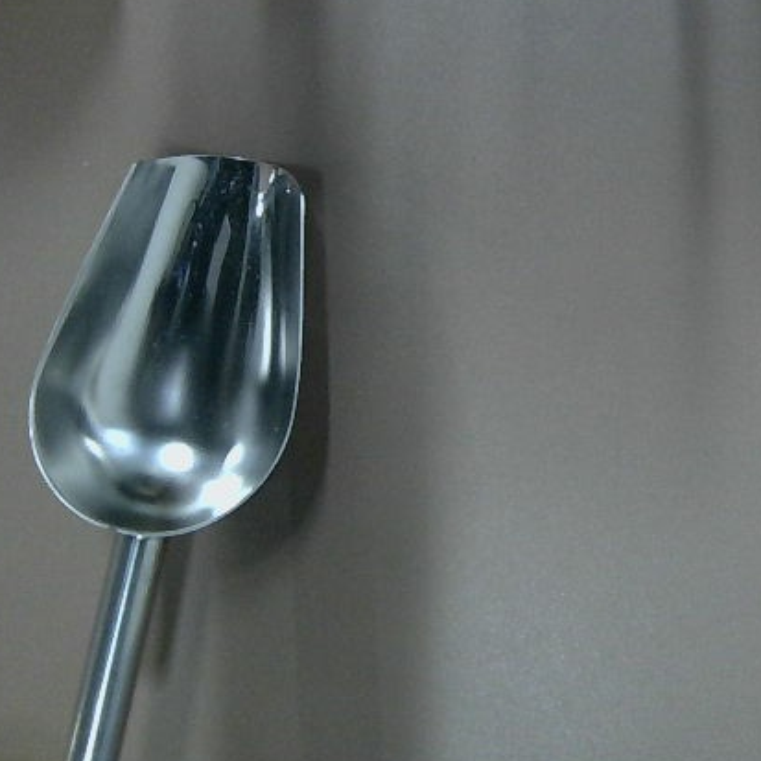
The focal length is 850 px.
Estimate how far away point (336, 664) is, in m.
0.30
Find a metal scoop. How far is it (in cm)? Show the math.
Location: (174, 358)
Opposite edges: (29, 405), (247, 501)
Size in pixels = sqrt((247 - 29)**2 + (501 - 405)**2) = 238 px
True size ~ 7.5 cm
Distance from the camera = focal length * true size / size in pixels = 850 * 7.5 / 238 = 26.8 cm
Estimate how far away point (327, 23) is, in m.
0.30
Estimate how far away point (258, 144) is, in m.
0.30
